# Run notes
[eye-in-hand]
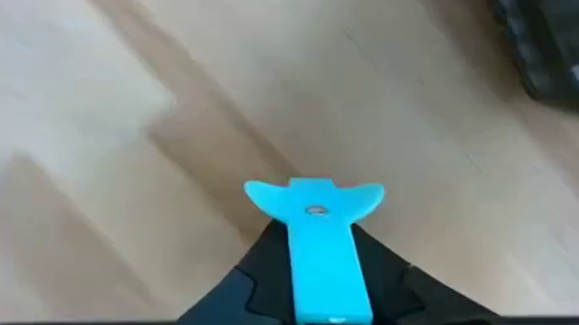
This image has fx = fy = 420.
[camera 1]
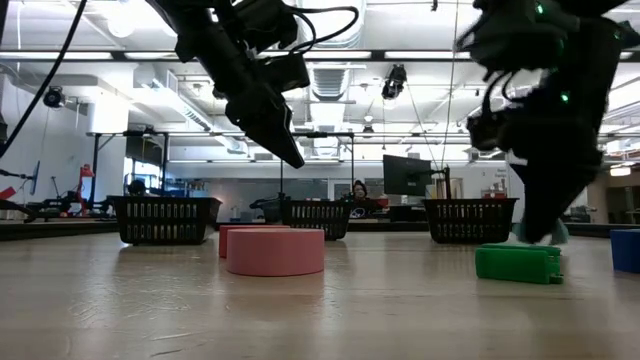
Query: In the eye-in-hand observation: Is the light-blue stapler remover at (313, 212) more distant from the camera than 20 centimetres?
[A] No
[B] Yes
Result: A
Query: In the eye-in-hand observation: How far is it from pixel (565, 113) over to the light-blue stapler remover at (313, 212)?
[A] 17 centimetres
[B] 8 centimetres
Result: B
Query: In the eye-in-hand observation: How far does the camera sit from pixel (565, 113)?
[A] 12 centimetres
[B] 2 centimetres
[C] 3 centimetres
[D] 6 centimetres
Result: A
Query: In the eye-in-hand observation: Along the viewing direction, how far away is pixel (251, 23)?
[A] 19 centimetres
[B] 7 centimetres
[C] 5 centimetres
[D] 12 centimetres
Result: D
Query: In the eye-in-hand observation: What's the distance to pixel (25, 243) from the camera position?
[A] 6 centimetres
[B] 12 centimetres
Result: B
